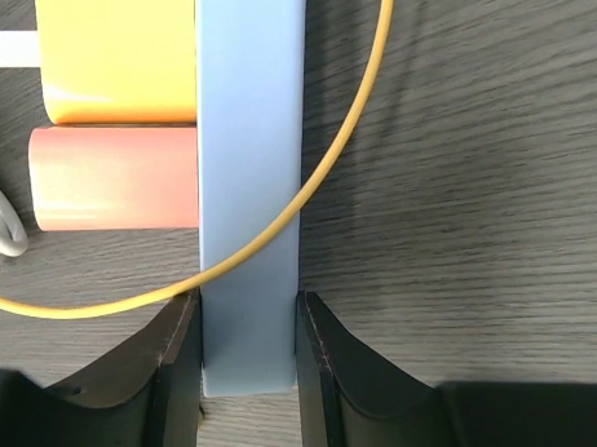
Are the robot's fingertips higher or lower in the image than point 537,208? Lower.
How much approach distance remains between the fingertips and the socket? 2.0 centimeters.
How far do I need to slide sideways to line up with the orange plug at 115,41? 3.6 centimeters left.
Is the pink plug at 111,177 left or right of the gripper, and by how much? 3.8 centimeters left.
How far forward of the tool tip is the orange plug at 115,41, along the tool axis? 4.4 centimeters.
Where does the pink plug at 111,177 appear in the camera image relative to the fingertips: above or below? Above.
